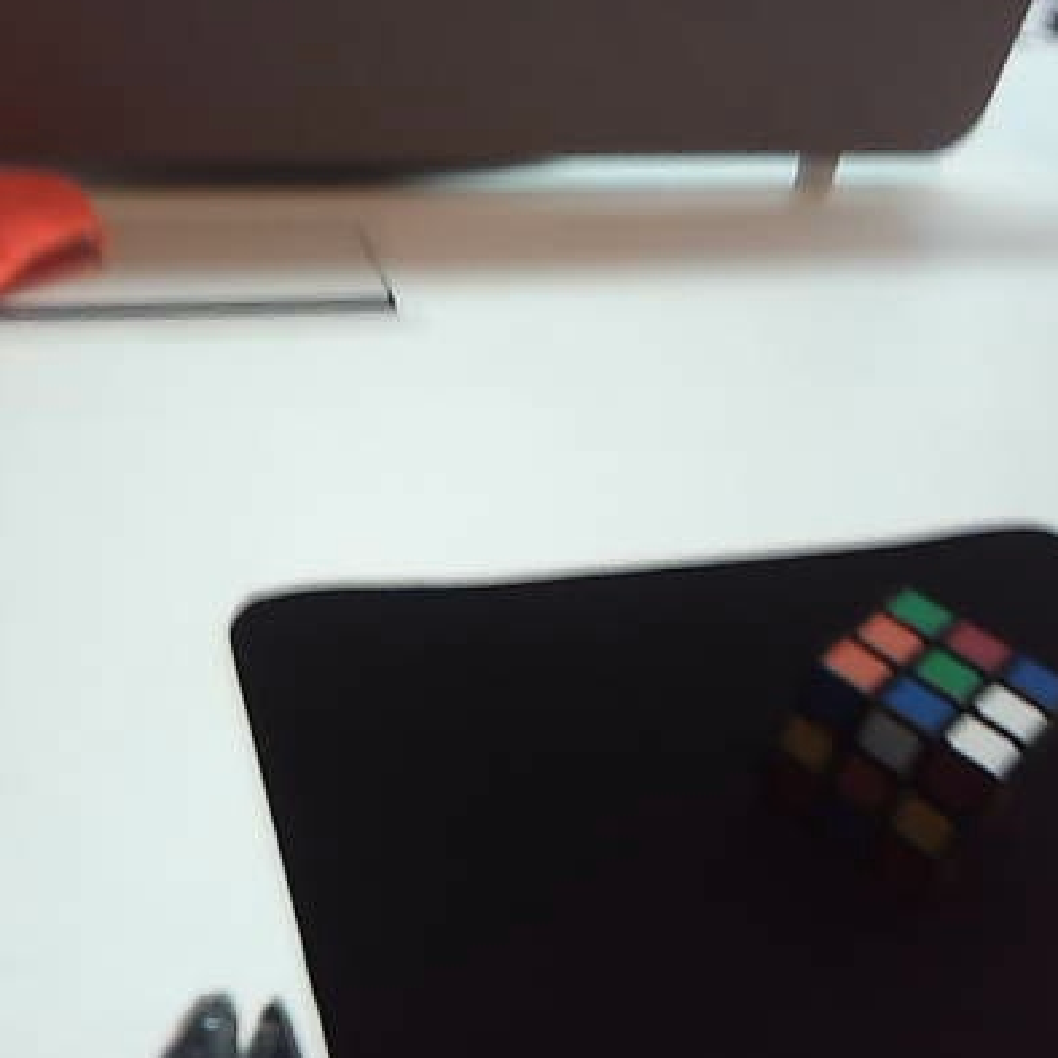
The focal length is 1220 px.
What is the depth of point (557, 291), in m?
0.659
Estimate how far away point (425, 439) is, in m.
0.540
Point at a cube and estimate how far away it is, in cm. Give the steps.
Pixel: (919, 718)
Edge pixels: (835, 838), (983, 630)
Span in the image = sqrt((983 - 835)^2 + (838 - 630)^2) = 255 px
Real span: about 7.9 cm
Distance = focal length * real span / span in the image = 1220 * 7.9 / 255 = 37.8 cm
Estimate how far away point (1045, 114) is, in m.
0.966
